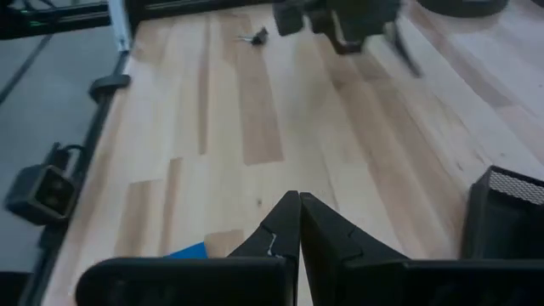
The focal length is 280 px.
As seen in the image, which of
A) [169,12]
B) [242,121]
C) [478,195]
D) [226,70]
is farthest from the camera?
[169,12]

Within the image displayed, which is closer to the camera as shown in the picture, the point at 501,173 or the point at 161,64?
the point at 501,173

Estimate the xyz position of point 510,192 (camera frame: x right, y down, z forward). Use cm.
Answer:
(22.1, 3.5, 25.4)

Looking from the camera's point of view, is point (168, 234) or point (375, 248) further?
point (168, 234)

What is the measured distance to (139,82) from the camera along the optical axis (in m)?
0.429

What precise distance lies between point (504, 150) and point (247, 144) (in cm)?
28.7

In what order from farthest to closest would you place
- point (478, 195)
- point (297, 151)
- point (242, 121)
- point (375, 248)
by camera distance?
point (242, 121) > point (297, 151) > point (478, 195) > point (375, 248)

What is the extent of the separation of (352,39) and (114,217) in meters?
0.320

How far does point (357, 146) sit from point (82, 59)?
49.7 cm

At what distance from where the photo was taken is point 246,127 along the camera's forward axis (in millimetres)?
351

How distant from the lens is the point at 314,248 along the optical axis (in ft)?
0.261

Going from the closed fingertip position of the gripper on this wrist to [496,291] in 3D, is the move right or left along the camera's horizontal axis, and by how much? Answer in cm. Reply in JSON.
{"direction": "right", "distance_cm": 1.9}

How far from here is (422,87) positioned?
0.372 meters

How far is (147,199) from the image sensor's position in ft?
0.969

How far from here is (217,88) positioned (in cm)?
40.4

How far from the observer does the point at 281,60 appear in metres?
0.436

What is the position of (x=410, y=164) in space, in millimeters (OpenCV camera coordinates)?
(148, 10, 298)

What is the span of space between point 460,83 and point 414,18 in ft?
0.610

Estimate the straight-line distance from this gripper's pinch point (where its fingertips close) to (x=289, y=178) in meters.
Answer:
0.190

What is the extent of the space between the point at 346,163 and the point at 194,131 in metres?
0.193

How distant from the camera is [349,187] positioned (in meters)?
0.286

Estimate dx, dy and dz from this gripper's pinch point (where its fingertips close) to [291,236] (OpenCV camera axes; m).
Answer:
(-0.006, 0.002, -0.041)

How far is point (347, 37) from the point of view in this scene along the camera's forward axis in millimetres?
305

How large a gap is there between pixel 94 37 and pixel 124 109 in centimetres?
25.7

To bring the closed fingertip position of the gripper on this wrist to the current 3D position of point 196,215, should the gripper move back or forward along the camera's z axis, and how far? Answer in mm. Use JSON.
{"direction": "forward", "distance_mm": 170}

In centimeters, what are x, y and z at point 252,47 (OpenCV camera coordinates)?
(-3.6, -18.3, 46.7)
